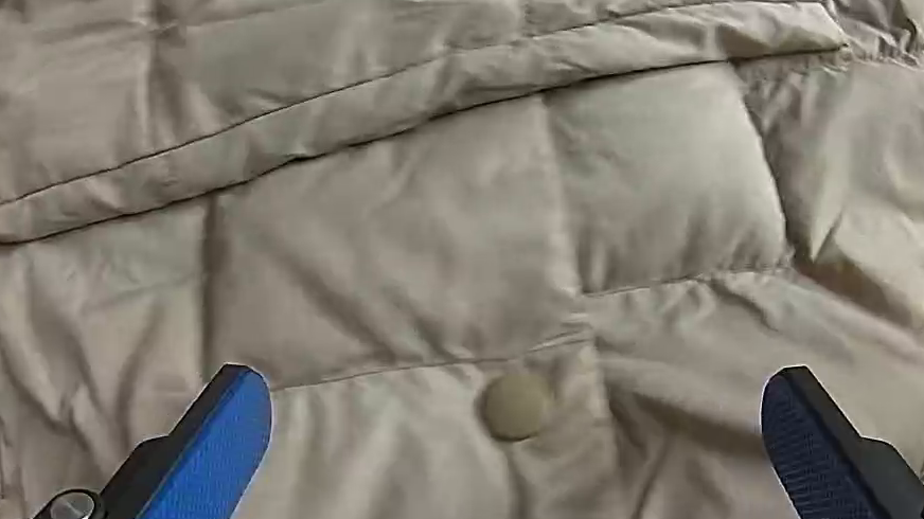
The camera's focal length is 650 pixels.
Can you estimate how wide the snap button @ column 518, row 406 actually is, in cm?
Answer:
about 1.7 centimetres
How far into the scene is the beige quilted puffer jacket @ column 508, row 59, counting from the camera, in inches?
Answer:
about 6.2 inches
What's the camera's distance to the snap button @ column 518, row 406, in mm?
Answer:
about 139 millimetres
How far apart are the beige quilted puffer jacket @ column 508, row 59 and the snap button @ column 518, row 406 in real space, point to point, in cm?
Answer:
about 8.2 centimetres
